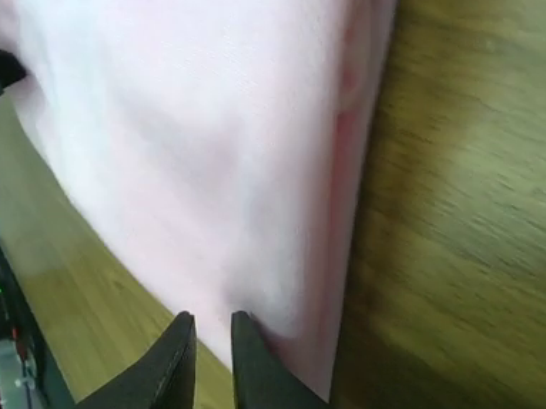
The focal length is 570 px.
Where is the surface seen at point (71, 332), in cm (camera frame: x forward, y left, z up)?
(37.1, 13.8, -8.8)

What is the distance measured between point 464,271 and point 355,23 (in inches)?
1.87

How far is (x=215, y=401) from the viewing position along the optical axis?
19.8 centimetres

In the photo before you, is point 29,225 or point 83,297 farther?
point 29,225

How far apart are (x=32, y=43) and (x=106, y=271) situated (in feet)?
0.37

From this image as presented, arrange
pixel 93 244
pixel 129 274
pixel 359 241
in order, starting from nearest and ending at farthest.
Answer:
pixel 359 241
pixel 129 274
pixel 93 244

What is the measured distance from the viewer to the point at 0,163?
1.566 feet

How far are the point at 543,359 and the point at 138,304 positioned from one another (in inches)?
7.42

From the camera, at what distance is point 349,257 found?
0.418 ft

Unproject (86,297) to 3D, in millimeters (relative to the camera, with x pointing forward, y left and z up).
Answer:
(324, 111, -55)

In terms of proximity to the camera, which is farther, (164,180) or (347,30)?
(164,180)

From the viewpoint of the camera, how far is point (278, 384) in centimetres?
9.3

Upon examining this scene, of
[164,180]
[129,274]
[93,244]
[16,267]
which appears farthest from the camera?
[16,267]

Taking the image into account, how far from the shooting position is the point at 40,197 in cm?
37.1

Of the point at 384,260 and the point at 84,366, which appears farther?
the point at 84,366

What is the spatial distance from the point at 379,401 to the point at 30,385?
1.836ft

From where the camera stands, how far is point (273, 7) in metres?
0.11

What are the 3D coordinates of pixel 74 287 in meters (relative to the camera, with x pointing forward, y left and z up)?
(0.343, 0.124, -0.052)

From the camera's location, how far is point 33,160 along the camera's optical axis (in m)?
0.37

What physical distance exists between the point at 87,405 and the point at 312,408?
0.114 feet

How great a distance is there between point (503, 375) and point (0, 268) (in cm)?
56.6

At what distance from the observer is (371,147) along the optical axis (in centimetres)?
11.7

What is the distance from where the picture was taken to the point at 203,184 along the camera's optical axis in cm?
14.9
